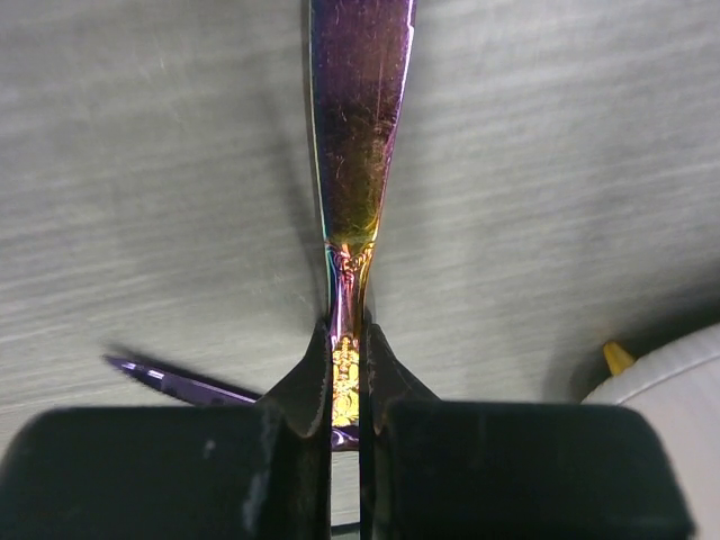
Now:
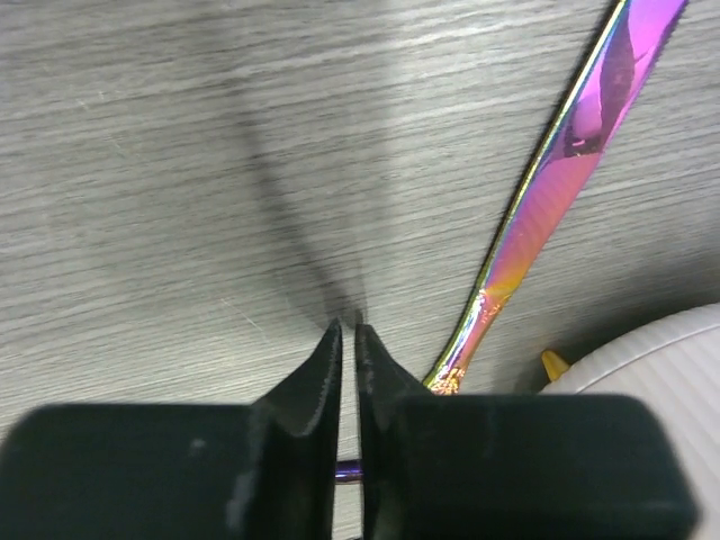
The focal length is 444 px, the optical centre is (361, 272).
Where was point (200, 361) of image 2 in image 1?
[251, 338]
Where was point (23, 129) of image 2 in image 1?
[82, 104]
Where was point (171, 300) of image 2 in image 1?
[224, 277]
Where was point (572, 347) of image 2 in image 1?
[639, 339]
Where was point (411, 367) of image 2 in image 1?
[462, 353]
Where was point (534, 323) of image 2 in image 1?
[599, 313]
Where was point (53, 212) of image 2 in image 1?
[111, 187]
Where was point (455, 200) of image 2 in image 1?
[521, 180]
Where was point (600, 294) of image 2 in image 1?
[676, 284]
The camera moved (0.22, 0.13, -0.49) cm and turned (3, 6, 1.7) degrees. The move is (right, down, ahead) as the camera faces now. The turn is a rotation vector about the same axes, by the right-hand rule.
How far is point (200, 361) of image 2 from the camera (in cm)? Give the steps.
Match in image 1: (251, 338)
Lens distortion: small
Without the rotation = (251, 338) rotated by (-3, -6, -1.7) degrees = (201, 369)
Shift in y = 369 - 361 = 8 px, too small to triangulate
Depth ≈ 14.7 cm
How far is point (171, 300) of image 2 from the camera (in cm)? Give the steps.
Match in image 1: (224, 277)
Lens distortion: small
Without the rotation = (224, 277) rotated by (-3, -6, -1.7) degrees = (171, 306)
Shift in y = 306 - 300 = 6 px, too small to triangulate
Depth ≈ 12.5 cm
